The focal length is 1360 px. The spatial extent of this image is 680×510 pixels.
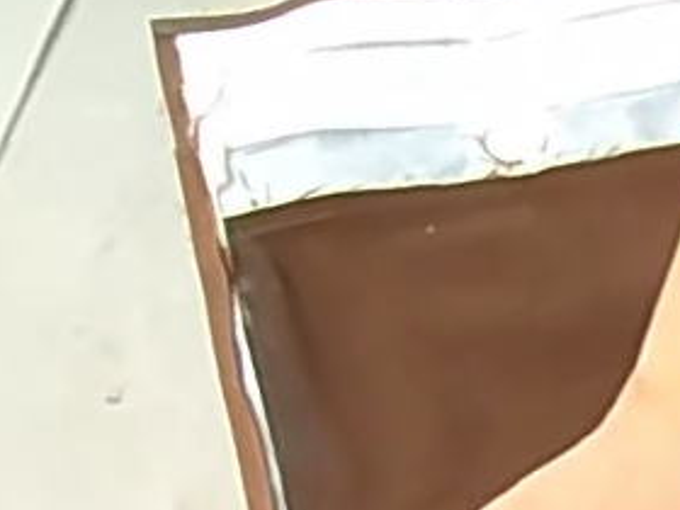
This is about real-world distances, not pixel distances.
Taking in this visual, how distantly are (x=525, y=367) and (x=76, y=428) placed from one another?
132 mm

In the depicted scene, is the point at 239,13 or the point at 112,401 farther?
the point at 239,13

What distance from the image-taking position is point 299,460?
0.38 m

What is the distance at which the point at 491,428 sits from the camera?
0.39 m

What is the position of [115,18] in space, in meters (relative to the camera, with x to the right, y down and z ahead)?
(-0.085, -0.090, 0.513)

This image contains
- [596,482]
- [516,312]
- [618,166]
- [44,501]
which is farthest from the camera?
[618,166]

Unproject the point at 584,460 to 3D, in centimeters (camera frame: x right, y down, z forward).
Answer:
(5.9, 5.0, 33.3)

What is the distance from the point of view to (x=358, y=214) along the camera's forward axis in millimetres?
443

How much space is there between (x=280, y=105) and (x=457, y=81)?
66 millimetres

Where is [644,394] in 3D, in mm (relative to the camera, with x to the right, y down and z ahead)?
(73, 33, 326)

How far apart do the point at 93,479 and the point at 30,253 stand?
8.6 cm

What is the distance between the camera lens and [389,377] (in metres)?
0.40

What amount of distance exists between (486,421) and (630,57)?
0.549 feet

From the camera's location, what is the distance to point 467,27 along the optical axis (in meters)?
0.50

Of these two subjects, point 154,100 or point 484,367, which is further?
point 154,100

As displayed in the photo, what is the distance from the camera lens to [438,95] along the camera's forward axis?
48.1 centimetres

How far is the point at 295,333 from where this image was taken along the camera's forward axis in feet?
1.34

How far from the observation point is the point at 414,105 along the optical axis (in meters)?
0.48

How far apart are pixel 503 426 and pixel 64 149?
183 millimetres

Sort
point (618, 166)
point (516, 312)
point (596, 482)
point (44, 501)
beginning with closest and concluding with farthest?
1. point (596, 482)
2. point (44, 501)
3. point (516, 312)
4. point (618, 166)

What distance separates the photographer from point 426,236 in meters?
0.44

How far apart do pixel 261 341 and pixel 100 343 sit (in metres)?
0.05

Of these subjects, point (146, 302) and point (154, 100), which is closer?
point (146, 302)
